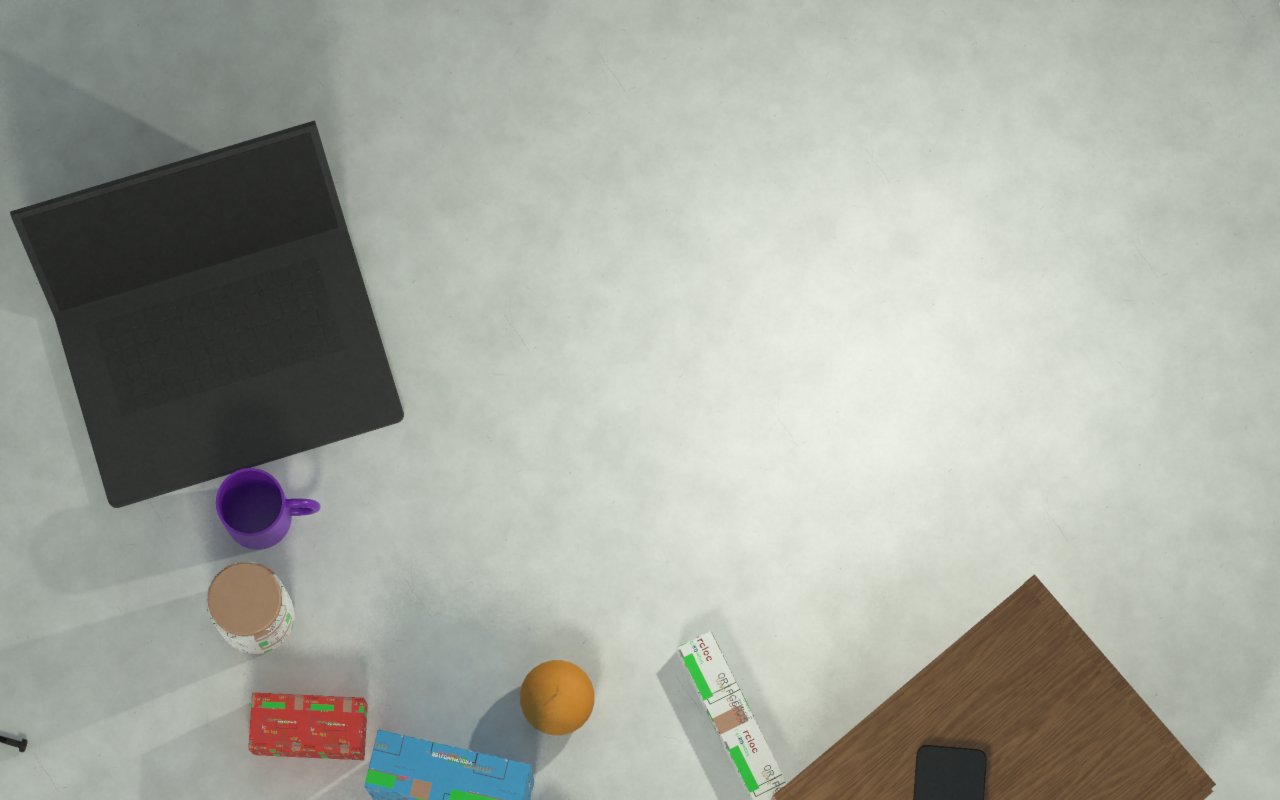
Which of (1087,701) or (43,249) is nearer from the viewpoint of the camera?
(1087,701)

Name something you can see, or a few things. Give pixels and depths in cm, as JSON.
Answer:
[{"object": "laptop", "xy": [211, 314], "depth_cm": 467.8}, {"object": "box", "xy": [731, 717], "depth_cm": 457.3}]

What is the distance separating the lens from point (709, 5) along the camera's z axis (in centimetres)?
476.1

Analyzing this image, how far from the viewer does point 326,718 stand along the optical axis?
4537 millimetres

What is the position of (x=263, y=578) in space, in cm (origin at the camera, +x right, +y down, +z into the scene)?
(-41.3, 19.6, 448.2)

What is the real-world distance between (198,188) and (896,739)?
1.064 m

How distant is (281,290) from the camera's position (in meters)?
4.683

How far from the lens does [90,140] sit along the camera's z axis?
4.727 meters

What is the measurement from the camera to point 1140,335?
4694 millimetres

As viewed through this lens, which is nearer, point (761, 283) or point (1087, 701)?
point (1087, 701)

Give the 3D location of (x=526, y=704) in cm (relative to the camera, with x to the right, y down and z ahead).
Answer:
(-12.7, 33.9, 455.2)

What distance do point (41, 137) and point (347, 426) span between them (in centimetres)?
49.6

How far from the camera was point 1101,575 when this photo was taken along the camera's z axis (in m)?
4.644

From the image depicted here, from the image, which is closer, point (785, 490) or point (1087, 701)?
point (1087, 701)

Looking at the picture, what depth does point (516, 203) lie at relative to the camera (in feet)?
15.476

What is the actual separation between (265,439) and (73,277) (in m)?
0.284

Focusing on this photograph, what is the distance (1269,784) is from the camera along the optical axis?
15.101 feet

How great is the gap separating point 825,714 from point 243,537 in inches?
26.97
